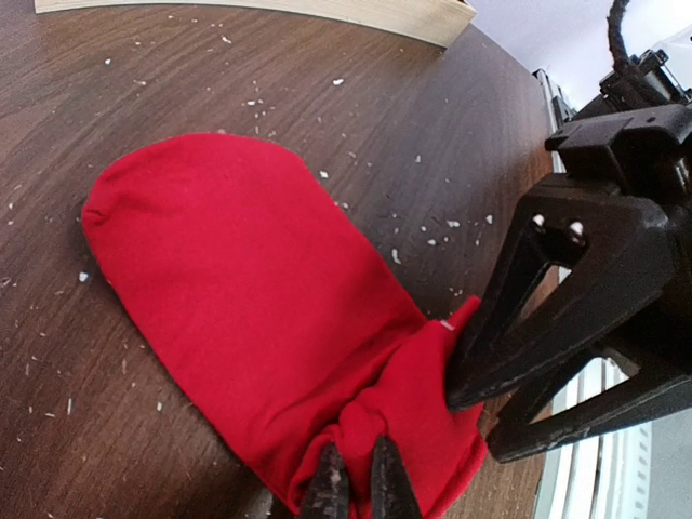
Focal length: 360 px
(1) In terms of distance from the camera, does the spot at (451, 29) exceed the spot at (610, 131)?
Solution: yes
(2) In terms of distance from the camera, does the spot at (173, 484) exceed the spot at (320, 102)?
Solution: no
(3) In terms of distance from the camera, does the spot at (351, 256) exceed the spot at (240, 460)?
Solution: yes
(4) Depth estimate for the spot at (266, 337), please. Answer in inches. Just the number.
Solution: 4.1
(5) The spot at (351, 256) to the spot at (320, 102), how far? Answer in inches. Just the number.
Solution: 3.6
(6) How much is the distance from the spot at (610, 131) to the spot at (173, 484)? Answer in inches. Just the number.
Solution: 6.2
